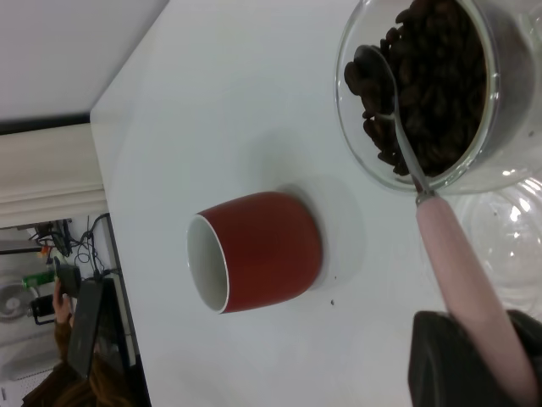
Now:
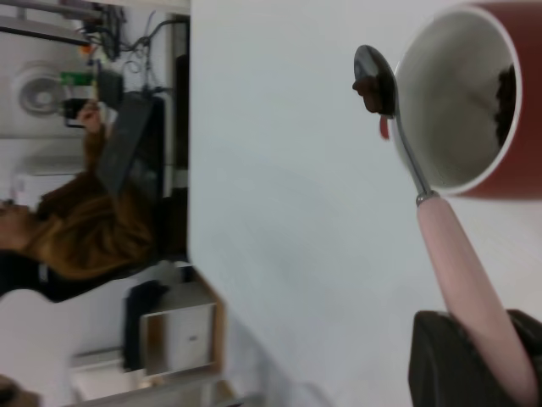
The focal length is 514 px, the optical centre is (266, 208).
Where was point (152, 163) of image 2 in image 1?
[113, 337]
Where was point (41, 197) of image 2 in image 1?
[22, 400]
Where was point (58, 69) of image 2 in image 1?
[21, 274]
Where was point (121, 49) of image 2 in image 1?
[71, 245]
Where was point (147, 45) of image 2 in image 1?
[91, 237]
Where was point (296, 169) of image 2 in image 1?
[197, 313]
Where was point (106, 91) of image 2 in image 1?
[66, 284]
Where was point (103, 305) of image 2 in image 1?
out of view
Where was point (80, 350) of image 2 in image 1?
out of view
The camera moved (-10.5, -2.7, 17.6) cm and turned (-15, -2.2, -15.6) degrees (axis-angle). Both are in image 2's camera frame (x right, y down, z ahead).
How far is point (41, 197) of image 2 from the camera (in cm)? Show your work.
In image 1: (22, 400)
Lens distortion: small
Without the rotation = (22, 400) rotated by (15, 2.2, 15.6) degrees = (33, 193)
Disparity in x = 33 − 41 = -8 px, too small to triangulate
Estimated depth ≈ 191.7 cm
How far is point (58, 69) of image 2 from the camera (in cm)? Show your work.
In image 1: (21, 274)
Lens distortion: small
Without the rotation = (21, 274) rotated by (15, 2.2, 15.6) degrees = (50, 74)
Disparity in x = 50 − 58 = -8 px, too small to triangulate
Estimated depth ≈ 245.6 cm
